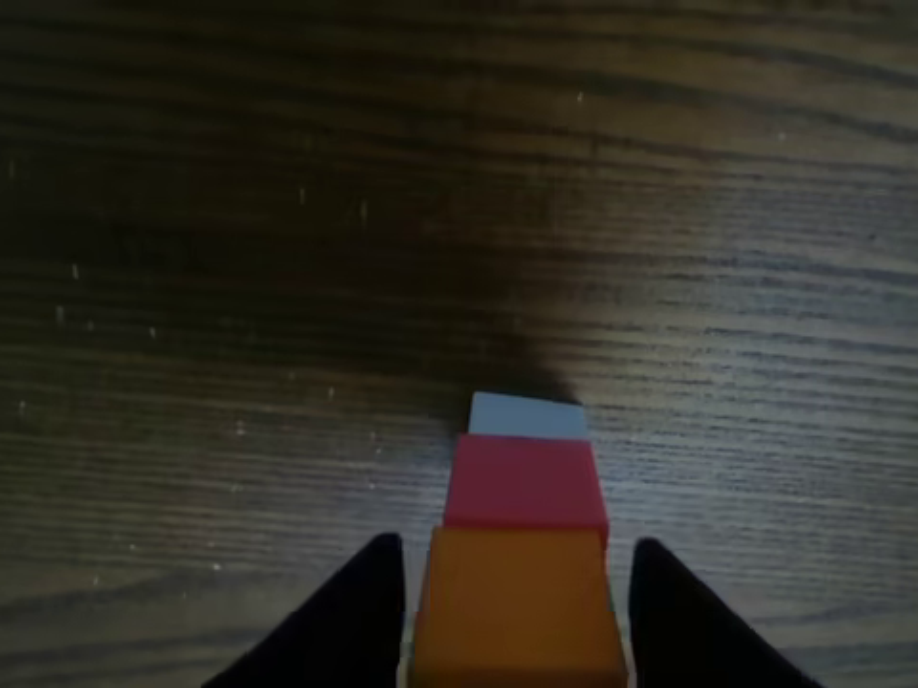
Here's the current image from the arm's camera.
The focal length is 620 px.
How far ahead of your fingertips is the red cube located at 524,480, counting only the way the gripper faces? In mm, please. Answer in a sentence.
Depth-wise, along the approach, the red cube located at 524,480 lies in front of the fingers by 13 mm.

